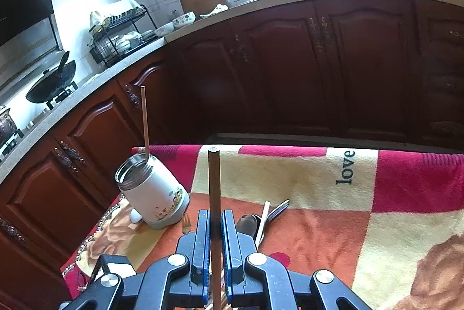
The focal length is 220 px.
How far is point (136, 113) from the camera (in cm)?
102.3
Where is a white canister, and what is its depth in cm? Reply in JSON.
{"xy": [151, 189], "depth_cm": 36.1}
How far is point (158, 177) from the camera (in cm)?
36.9
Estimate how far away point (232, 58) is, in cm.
98.5
